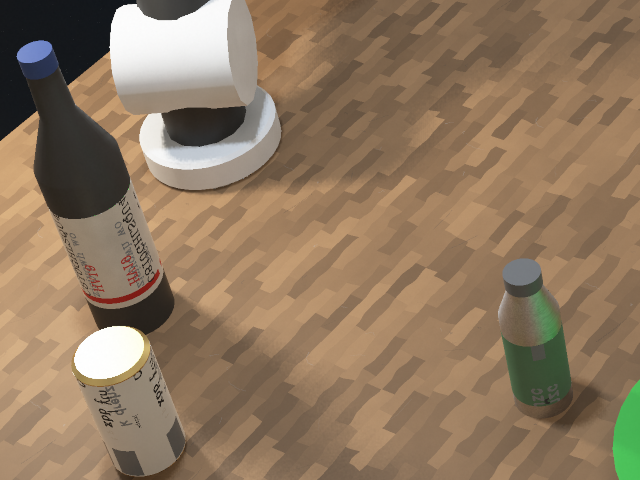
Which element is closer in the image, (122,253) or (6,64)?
(122,253)

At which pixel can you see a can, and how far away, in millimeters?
(129,400), 1394 millimeters

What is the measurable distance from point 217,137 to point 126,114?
0.554 feet

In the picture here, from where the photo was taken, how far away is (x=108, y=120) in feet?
6.043

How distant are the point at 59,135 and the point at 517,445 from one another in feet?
1.497

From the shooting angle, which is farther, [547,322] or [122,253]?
[122,253]

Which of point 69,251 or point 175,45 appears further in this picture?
point 175,45

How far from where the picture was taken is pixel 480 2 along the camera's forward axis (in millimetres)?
1861

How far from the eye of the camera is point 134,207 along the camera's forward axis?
1.518m

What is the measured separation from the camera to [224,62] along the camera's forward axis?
64.25 inches

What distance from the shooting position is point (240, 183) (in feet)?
5.641

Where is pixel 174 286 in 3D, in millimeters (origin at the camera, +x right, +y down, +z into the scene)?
(-136, 44, 1628)

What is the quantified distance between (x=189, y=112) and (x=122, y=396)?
39.1cm

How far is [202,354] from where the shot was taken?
1553 mm

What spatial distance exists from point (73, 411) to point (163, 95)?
32.5 centimetres

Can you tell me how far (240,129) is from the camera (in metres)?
1.726

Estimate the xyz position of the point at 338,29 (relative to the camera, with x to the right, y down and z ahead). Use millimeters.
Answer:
(20, -227, 1878)

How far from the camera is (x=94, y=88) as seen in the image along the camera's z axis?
6.202ft
